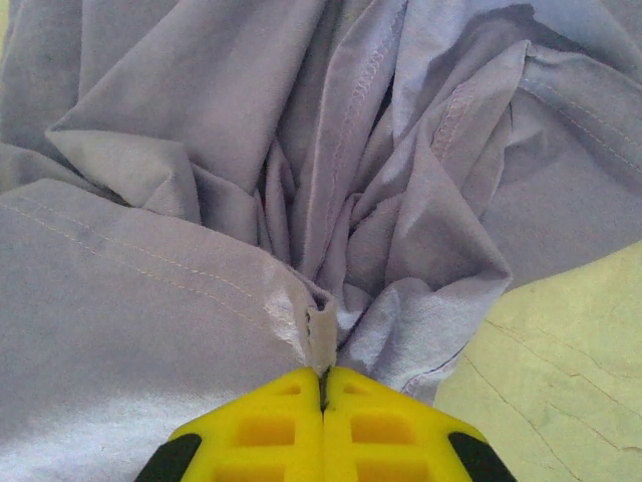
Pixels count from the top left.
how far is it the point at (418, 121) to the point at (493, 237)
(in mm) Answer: I get 56 millimetres.
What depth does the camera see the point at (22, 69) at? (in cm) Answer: Somewhere near 18.3 centimetres.
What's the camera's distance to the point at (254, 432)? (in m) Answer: Approximately 0.072 metres.
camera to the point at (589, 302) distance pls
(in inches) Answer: Looks like 6.5 inches.
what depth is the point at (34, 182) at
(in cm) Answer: 15.4 centimetres or so.
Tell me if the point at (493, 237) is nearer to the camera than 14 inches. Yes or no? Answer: yes
